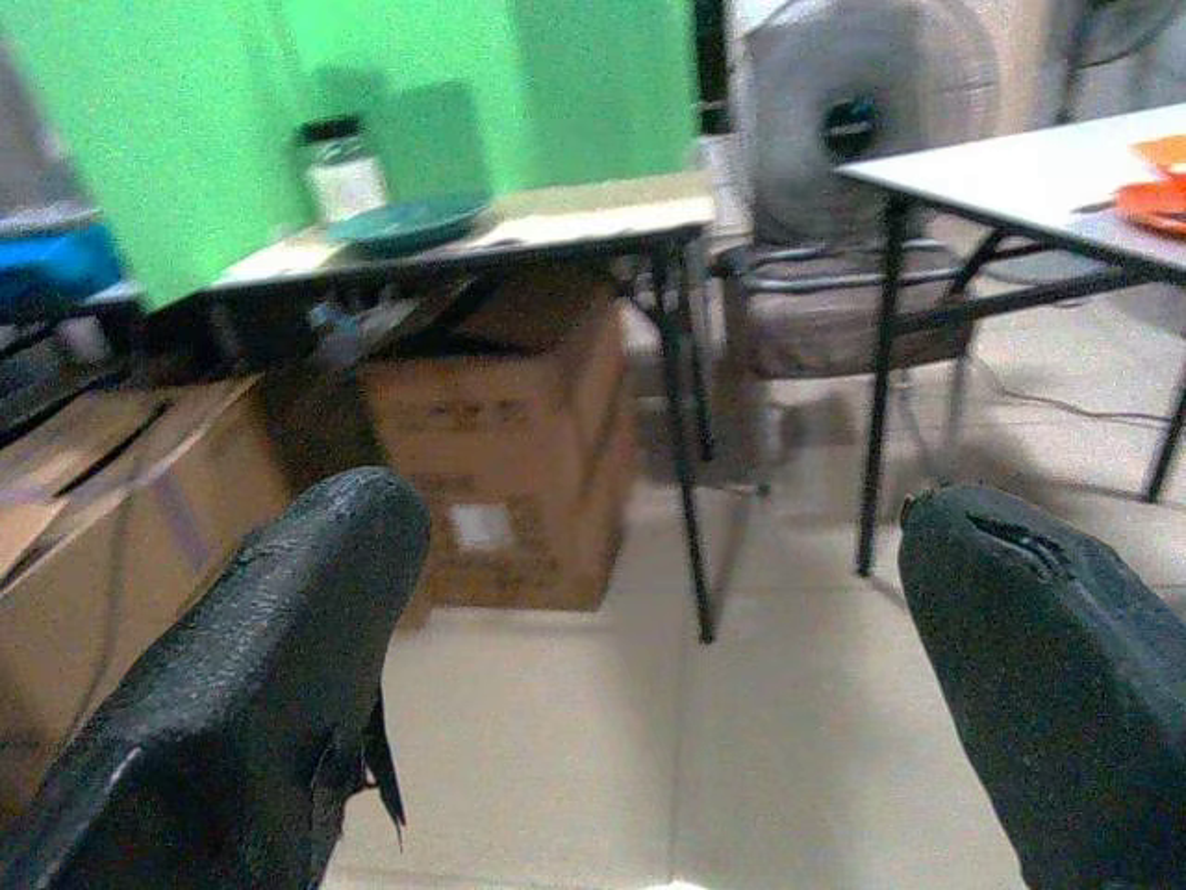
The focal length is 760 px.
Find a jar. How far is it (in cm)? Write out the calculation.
Position in the image: (343, 175)
Edges: (305, 178), (373, 154)
Apparent size = sqrt((373 - 305)^2 + (178 - 154)^2) = 72 px
True size: about 10.8 cm
Distance from the camera = focal length * true size / apparent size = 760 * 10.8 / 72 = 114.0 cm
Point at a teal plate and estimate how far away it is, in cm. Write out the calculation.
Position in the image: (410, 232)
Edges: (340, 240), (481, 212)
Apparent size = sqrt((481 - 340)^2 + (240 - 212)^2) = 144 px
True size: about 17.7 cm
Distance from the camera = focal length * true size / apparent size = 760 * 17.7 / 144 = 93.4 cm
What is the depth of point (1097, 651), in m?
0.07
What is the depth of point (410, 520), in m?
0.10
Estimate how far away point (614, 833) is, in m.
0.95
